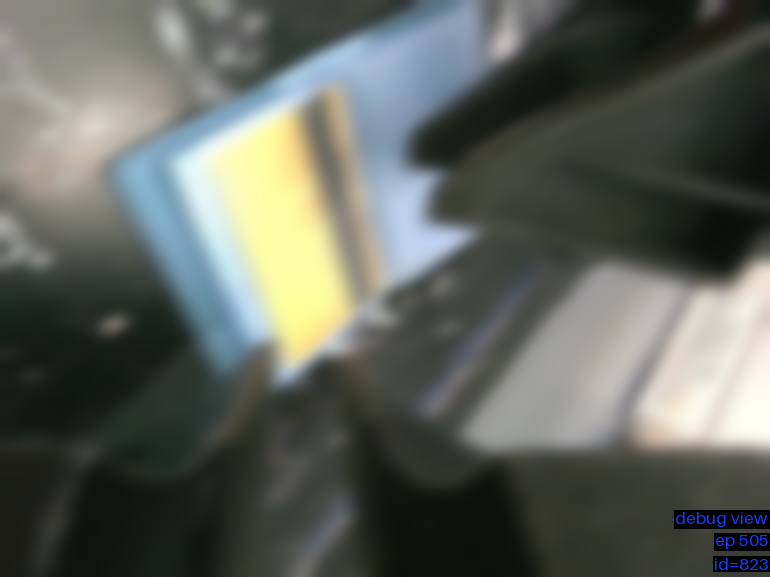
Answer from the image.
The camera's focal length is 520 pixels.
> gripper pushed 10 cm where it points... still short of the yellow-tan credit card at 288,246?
No
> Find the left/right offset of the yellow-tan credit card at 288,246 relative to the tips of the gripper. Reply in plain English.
Something like 0.6 cm to the left.
